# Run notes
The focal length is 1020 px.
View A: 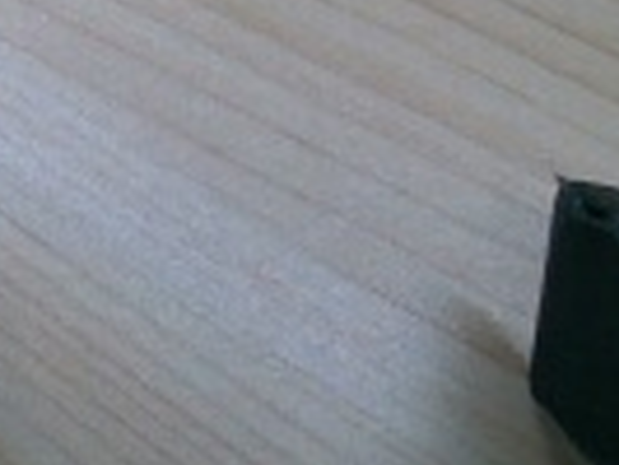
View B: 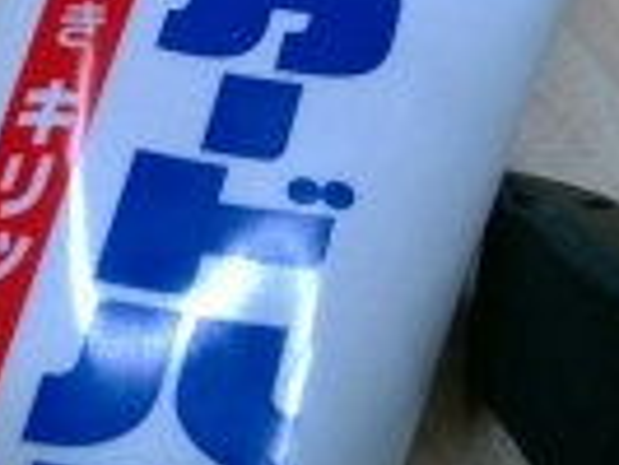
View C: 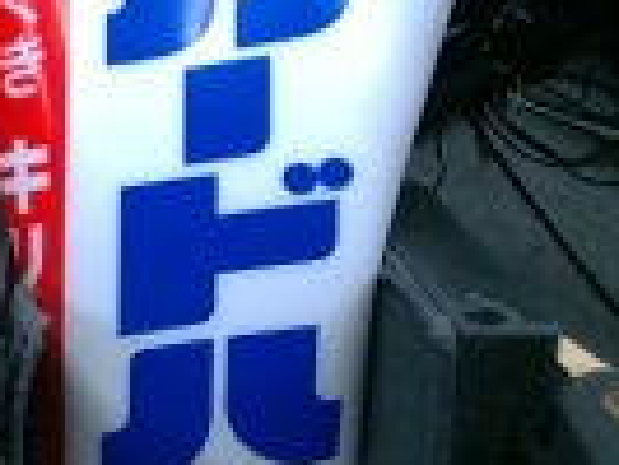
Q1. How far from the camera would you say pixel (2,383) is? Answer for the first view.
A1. 10.3 centimeters

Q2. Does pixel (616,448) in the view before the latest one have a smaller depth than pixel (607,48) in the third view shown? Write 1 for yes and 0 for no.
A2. 1

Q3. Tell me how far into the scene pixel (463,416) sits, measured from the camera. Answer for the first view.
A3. 11.3 centimeters

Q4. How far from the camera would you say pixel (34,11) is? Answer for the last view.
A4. 7.1 centimeters

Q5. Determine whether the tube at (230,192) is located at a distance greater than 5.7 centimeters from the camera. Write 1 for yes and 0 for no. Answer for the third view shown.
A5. 1

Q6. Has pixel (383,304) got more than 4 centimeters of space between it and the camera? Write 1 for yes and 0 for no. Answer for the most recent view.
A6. 1

